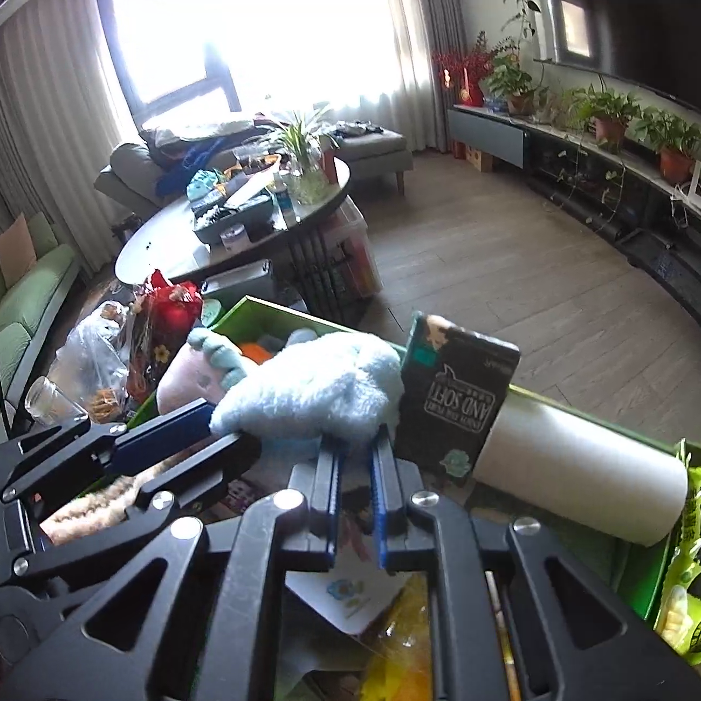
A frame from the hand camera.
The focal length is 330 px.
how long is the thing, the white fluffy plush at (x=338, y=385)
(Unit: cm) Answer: 6.4 cm
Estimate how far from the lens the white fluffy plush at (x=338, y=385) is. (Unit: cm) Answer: 10.7 cm
